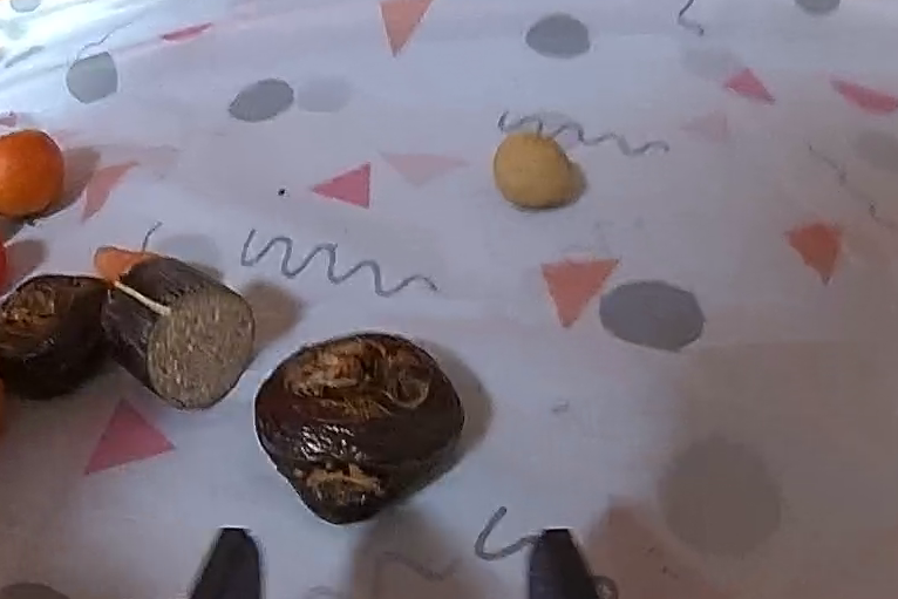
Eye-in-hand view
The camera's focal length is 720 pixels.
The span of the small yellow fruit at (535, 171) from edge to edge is 28 millimeters.
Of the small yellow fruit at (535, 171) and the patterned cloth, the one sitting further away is the small yellow fruit.
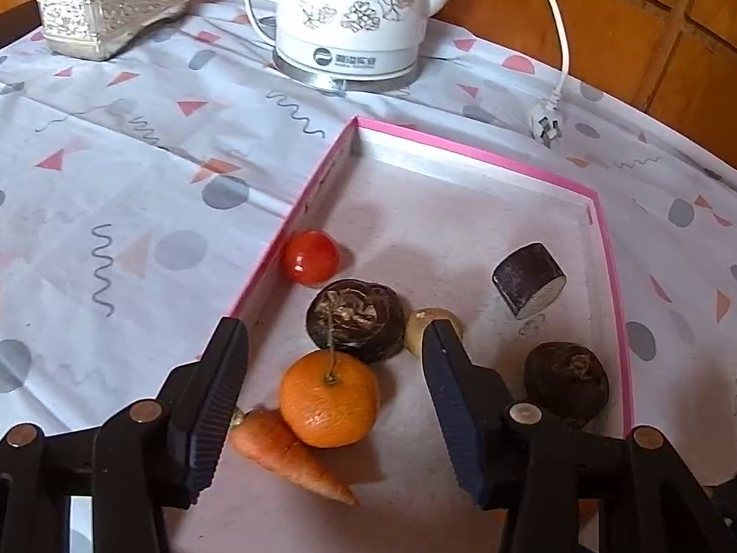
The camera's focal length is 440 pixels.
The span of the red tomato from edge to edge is 29 millimeters.
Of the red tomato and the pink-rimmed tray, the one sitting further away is the pink-rimmed tray.
